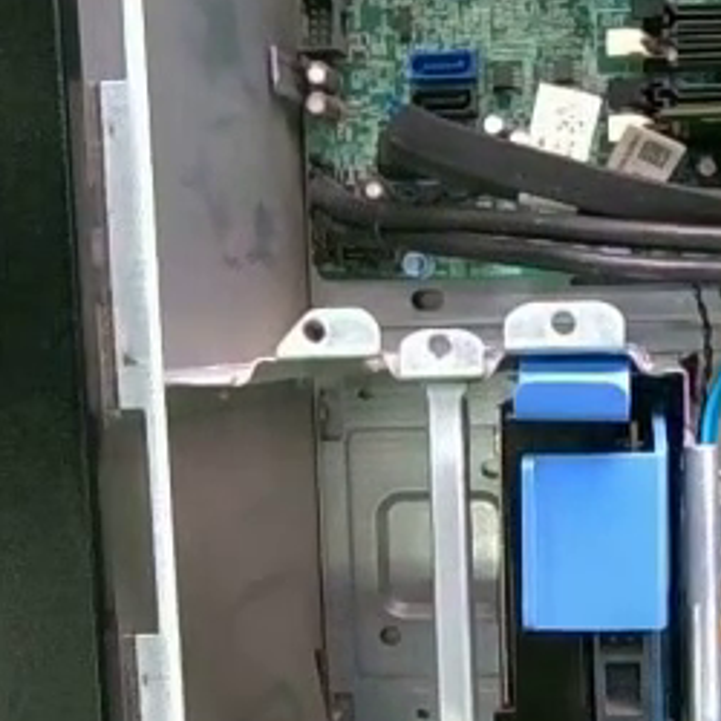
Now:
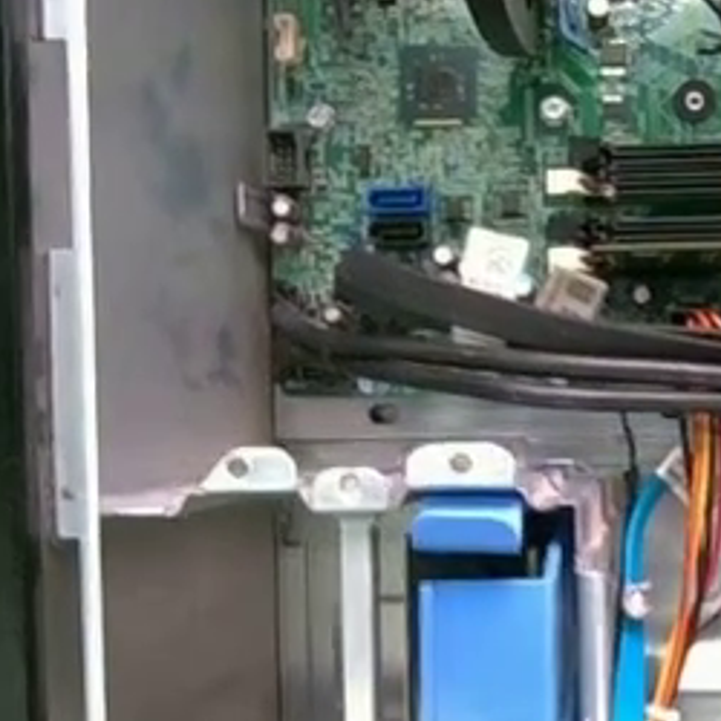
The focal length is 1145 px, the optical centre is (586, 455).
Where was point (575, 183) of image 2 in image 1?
[637, 43]
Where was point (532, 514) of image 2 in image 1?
[639, 381]
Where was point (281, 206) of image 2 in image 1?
[316, 72]
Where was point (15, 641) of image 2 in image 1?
[78, 521]
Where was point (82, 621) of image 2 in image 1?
[148, 500]
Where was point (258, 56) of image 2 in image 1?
out of view
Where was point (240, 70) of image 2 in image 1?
out of view
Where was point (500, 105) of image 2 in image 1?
out of view
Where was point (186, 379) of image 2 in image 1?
[226, 255]
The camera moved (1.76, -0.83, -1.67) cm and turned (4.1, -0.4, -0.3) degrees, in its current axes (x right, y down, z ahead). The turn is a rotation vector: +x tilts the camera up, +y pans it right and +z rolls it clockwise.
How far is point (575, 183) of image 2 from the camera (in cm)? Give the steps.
In image 1: (637, 43)
Lens distortion: small
With the camera's turn undone = (637, 43) rotated by (-4.1, 0.4, 0.3) degrees = (646, 134)
Disparity in x = 646 - 575 = 71 px
Pixels from centre = 646 - 586 = 60 px
Depth = (focal length · move right - pixels from centre · move ahead) / disparity = (1145 · 1.76 - 60 · (-1.67)) / 71 = (2015.2 - (-100.2)) / 71 = 2115.4 / 71 = 29.8 cm
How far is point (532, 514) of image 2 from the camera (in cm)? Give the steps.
In image 1: (639, 381)
Lens distortion: small
With the camera's turn undone = (639, 381) rotated by (-4.1, 0.4, 0.3) degrees = (647, 463)
Disparity in x = 647 - 532 = 115 px
Pixels from centre = 647 - 586 = 61 px
Depth = (focal length · move right - pixels from centre · move ahead) / disparity = (1145 · 1.76 - 61 · (-1.67)) / 115 = (2015.2 - (-101.87)) / 115 = 2117.07 / 115 = 18.4 cm
